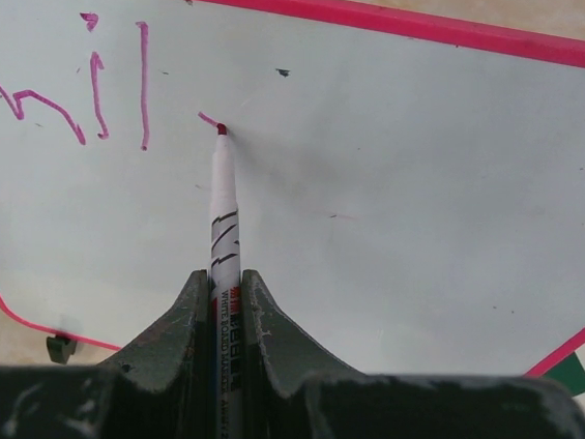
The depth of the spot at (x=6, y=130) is 19.1 cm.
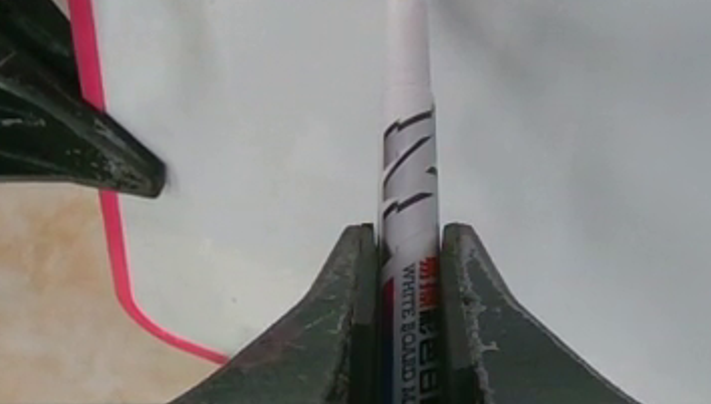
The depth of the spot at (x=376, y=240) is 13.0 cm.
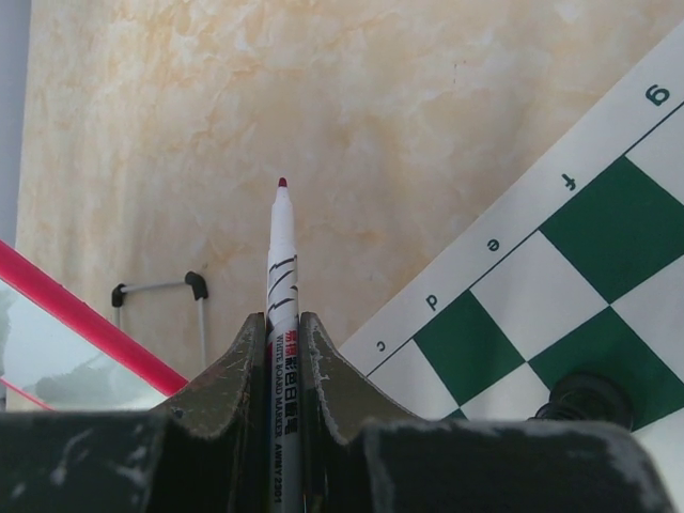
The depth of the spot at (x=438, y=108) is 21.5 cm.
